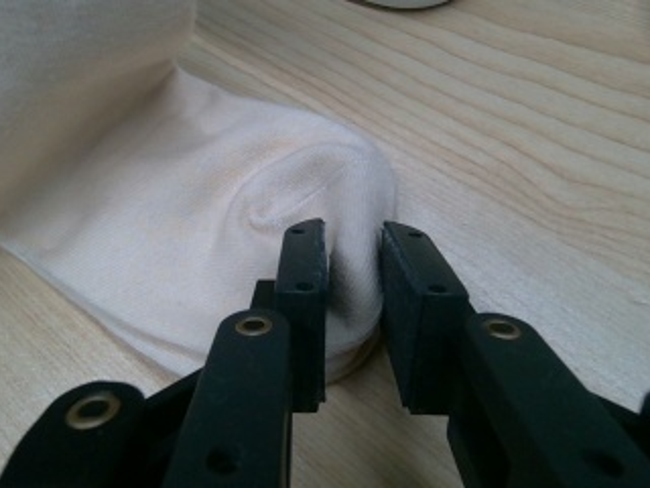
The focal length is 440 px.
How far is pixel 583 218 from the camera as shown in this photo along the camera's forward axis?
117 mm

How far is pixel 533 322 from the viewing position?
0.105m

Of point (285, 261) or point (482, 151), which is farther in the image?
point (482, 151)

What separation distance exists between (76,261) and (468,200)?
103mm

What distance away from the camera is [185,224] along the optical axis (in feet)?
0.356

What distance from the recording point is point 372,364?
3.61 inches

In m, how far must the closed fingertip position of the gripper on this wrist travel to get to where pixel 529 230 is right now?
0.048

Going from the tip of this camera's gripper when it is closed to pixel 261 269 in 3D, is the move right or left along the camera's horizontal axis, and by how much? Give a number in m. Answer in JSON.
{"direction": "left", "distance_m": 0.021}

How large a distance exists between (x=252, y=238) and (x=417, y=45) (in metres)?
0.097

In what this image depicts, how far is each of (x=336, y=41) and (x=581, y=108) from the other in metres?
0.083

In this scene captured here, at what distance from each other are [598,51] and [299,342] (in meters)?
0.140

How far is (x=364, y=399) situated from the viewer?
0.101 m

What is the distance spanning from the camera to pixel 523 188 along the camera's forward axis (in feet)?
0.402

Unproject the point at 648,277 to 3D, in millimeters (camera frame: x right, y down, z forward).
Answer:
(78, 8, 108)

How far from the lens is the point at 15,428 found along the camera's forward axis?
106 millimetres

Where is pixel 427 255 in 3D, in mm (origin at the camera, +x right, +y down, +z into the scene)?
(19, 2, 83)

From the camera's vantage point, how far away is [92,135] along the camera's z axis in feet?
0.397

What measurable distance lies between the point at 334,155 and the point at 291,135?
0.016 metres

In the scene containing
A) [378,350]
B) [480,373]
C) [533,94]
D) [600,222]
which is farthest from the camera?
[533,94]

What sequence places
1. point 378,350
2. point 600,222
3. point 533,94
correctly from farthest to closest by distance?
point 533,94 > point 600,222 > point 378,350

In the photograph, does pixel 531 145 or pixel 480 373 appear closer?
pixel 480 373

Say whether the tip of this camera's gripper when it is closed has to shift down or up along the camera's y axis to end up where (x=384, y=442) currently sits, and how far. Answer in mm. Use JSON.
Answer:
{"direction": "down", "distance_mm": 37}

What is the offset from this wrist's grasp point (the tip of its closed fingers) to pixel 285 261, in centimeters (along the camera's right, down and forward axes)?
(-1.4, -0.3, -3.3)

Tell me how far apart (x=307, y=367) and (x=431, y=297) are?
0.023 metres

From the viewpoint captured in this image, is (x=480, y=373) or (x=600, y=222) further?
(x=600, y=222)

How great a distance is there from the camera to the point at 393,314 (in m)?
0.086

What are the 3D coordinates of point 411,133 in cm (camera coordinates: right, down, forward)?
(2.6, -3.4, 13.5)
